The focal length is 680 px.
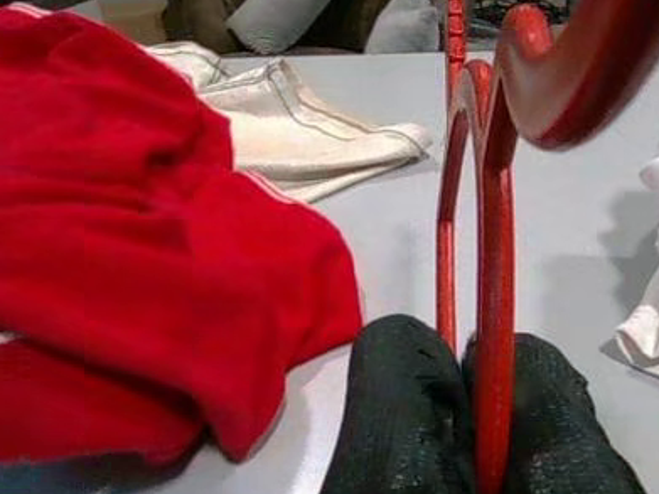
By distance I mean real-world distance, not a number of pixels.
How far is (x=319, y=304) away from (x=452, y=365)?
8.67 inches

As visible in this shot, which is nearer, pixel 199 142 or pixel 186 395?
pixel 186 395

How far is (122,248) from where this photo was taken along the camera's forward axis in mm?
200

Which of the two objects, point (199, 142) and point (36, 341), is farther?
point (199, 142)

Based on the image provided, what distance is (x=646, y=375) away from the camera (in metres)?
0.25

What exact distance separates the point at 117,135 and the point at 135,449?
0.648 ft

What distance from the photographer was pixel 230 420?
22.1cm

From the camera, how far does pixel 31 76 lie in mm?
404

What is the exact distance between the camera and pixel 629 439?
22.5cm

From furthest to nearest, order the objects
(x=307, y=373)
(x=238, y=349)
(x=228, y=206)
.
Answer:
(x=228, y=206) → (x=307, y=373) → (x=238, y=349)

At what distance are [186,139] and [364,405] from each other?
35.4cm

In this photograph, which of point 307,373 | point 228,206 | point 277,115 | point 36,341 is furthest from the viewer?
point 277,115

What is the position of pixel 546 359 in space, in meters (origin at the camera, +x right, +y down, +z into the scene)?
(0.026, 0.014, 0.079)

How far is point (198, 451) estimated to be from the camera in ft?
0.81

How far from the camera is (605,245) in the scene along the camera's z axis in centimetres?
34.7

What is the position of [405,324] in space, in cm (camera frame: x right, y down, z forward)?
(1.0, 1.0, 8.8)

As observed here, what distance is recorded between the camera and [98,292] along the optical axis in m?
0.20

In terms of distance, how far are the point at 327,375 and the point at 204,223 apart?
0.328ft

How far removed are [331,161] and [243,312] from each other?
9.59 inches

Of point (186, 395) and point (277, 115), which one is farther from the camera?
point (277, 115)

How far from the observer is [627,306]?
0.30 metres

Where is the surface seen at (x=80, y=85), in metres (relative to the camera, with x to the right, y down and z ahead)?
(-0.128, -0.083, 0.377)
